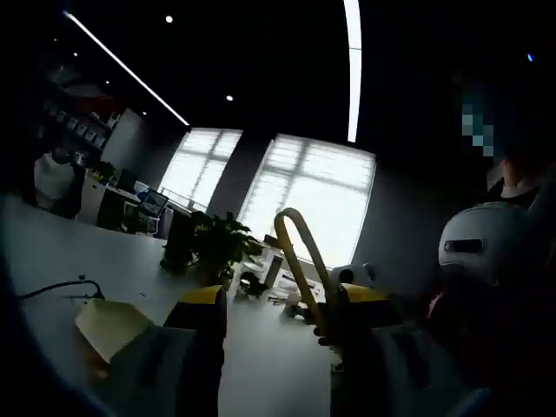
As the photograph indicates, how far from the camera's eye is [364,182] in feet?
7.873

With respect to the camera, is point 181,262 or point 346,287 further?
point 181,262

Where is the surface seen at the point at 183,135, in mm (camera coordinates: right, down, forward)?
(-2357, -1658, 3626)

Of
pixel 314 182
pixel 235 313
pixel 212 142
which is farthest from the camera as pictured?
pixel 212 142

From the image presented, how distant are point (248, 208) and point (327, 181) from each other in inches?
48.28

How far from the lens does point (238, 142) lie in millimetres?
3061

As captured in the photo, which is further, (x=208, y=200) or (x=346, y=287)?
(x=208, y=200)

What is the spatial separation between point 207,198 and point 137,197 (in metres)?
1.261

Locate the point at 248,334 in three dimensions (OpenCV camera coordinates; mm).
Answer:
(-113, 417, 482)

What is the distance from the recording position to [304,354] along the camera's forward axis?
0.442 metres

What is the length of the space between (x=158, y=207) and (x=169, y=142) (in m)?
2.357

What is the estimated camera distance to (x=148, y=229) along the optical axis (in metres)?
1.972

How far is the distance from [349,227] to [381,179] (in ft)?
2.574

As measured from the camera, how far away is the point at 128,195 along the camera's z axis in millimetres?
2050

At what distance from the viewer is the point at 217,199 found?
2853 mm

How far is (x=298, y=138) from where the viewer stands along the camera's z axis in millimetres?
2839

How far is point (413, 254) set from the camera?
1823 mm

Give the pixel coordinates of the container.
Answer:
(109, 323)
